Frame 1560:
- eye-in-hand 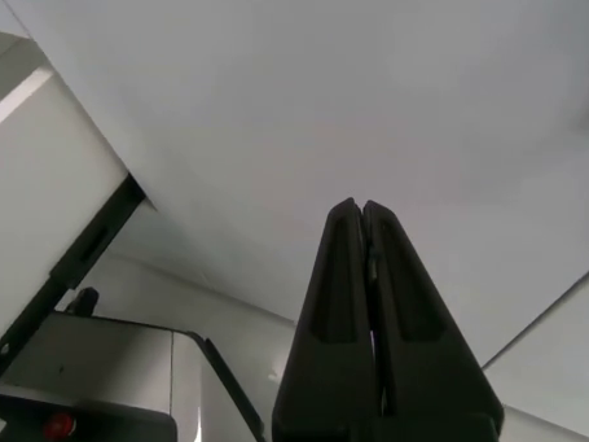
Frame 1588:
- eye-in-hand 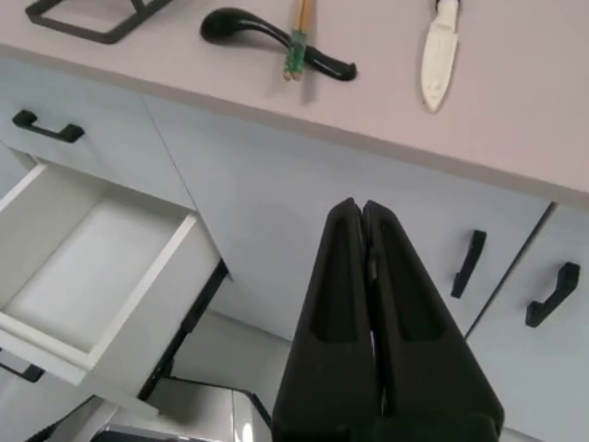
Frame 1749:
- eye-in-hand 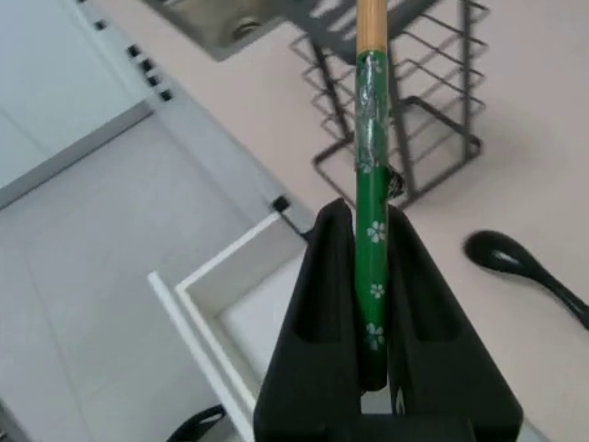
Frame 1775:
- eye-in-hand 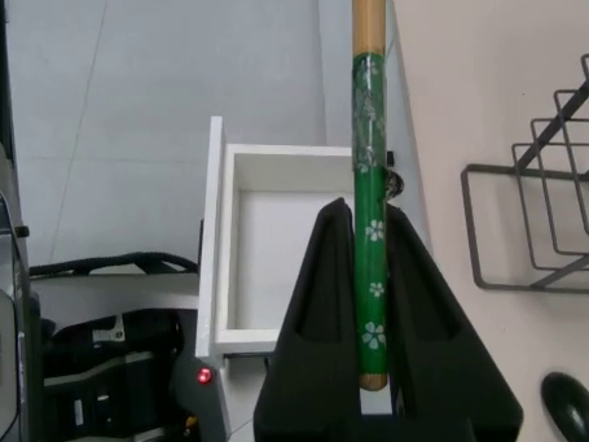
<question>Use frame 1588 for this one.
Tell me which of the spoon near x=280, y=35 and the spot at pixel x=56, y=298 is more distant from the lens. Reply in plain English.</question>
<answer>the spot at pixel x=56, y=298</answer>
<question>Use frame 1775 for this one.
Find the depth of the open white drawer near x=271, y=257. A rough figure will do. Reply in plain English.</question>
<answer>Around 0.74 m.</answer>
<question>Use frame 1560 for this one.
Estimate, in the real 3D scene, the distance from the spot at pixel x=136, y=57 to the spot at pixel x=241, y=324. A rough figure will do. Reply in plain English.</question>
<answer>Roughly 0.50 m.</answer>
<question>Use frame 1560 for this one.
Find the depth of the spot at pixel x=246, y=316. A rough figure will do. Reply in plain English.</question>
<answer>Estimated at 0.68 m.</answer>
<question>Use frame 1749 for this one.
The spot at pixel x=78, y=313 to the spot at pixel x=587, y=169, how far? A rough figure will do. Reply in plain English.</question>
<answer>I'd say 1.47 m.</answer>
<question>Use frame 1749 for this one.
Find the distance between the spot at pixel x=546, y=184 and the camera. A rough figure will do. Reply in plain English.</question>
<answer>The depth is 0.38 m.</answer>
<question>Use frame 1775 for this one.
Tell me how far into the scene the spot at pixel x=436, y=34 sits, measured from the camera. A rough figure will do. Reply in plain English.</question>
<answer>Estimated at 0.43 m.</answer>
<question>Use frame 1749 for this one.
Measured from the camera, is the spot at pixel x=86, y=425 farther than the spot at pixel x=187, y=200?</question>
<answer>Nope.</answer>
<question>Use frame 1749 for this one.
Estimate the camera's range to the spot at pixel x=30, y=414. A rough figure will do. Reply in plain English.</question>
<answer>Roughly 1.31 m from the viewpoint.</answer>
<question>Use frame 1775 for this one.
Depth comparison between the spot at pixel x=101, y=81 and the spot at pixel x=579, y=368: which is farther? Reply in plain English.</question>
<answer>The spot at pixel x=101, y=81 is deeper.</answer>
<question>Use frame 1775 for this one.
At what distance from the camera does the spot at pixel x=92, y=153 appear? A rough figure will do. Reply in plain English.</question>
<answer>Roughly 1.24 m from the viewpoint.</answer>
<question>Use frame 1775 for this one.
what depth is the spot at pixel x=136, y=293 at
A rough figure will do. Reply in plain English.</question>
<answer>The camera is 0.83 m from the spot at pixel x=136, y=293.</answer>
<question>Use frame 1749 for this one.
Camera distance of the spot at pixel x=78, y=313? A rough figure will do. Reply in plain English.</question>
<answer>That's 1.43 m.</answer>
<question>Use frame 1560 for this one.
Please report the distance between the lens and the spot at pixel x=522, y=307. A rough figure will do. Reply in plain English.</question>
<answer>Estimated at 0.26 m.</answer>
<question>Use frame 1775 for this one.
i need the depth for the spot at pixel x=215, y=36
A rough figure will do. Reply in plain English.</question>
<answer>1.37 m from the camera.</answer>
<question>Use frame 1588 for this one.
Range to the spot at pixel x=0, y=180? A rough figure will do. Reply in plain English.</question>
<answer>0.87 m from the camera.</answer>
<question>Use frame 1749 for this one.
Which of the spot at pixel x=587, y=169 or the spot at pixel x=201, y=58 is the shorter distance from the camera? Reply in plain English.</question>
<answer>The spot at pixel x=587, y=169 is closest.</answer>
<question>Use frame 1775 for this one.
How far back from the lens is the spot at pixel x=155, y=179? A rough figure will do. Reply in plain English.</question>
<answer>Somewhere near 1.20 m.</answer>
